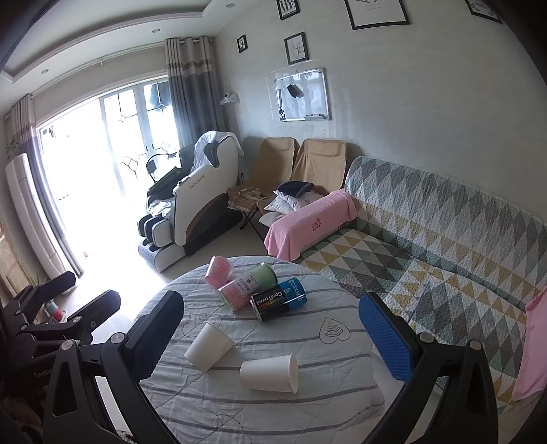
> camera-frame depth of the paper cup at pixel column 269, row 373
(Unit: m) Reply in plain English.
It's roughly 0.27 m from the lens.
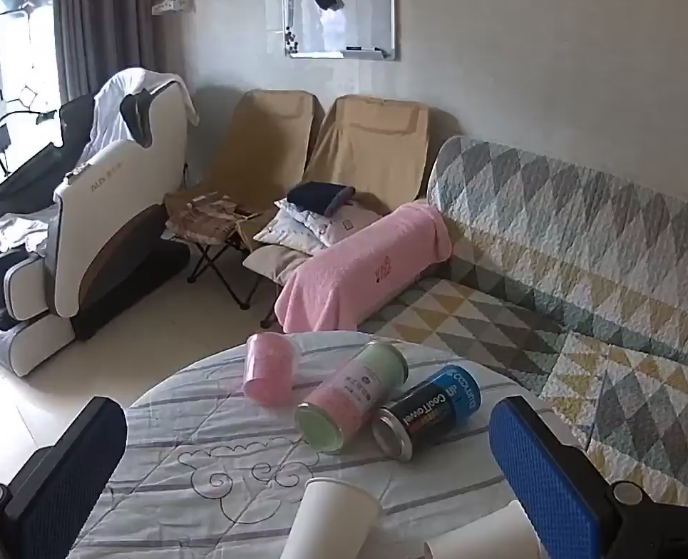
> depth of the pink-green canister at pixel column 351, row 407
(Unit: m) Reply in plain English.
It's roughly 0.42 m from the lens.
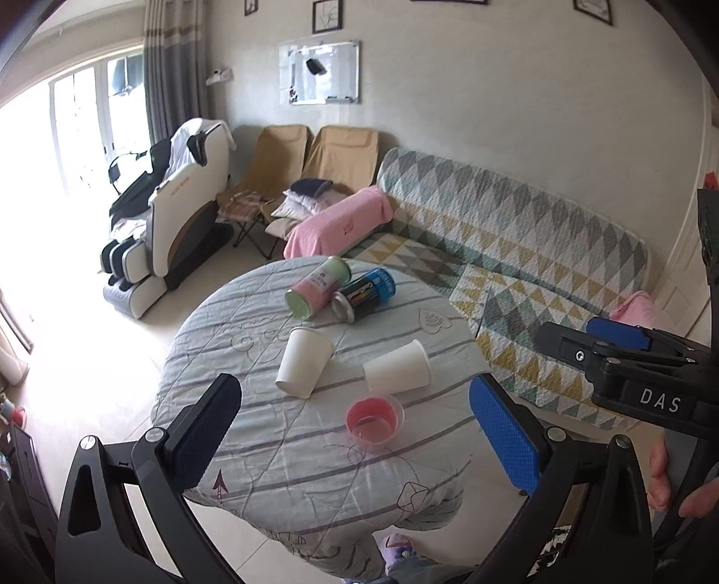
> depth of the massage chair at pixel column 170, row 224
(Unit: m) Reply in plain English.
It's roughly 1.39 m from the lens.
